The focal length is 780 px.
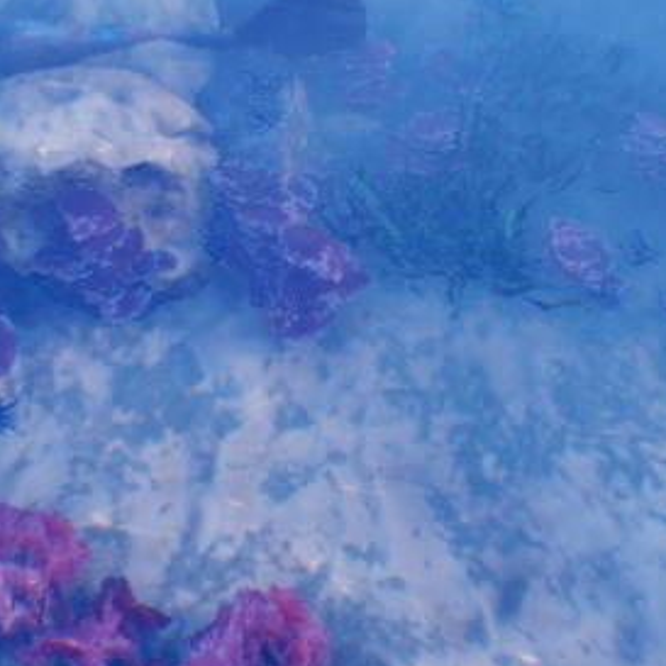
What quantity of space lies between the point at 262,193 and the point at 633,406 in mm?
5184

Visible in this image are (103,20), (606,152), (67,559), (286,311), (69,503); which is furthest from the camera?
(606,152)

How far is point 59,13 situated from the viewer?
34.1ft

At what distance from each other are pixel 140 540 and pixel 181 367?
2.22 meters

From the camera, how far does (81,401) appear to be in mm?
9220

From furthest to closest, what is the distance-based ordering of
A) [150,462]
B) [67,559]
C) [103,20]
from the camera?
[103,20] → [150,462] → [67,559]

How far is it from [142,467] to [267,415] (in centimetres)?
150

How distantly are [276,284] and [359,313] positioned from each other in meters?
1.14

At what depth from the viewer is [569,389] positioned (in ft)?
30.9

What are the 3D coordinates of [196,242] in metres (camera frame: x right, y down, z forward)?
(-1.79, -1.24, 10.10)

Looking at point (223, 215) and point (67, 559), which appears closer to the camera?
point (67, 559)

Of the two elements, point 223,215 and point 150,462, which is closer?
point 150,462

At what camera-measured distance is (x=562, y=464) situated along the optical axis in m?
8.96

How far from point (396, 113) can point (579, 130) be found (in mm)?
2838

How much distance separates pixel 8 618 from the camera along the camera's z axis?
22.3 ft

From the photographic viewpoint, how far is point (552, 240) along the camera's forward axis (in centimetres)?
1026

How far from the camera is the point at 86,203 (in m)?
8.85

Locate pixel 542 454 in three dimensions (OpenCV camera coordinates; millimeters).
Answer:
(2272, 1210, 9052)

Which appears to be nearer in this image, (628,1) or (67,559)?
(67,559)

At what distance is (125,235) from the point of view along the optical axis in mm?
9002

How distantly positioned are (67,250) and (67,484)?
8.47ft

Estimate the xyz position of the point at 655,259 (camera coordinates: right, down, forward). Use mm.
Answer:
(4229, -1053, 10433)

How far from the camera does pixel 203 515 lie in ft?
27.6
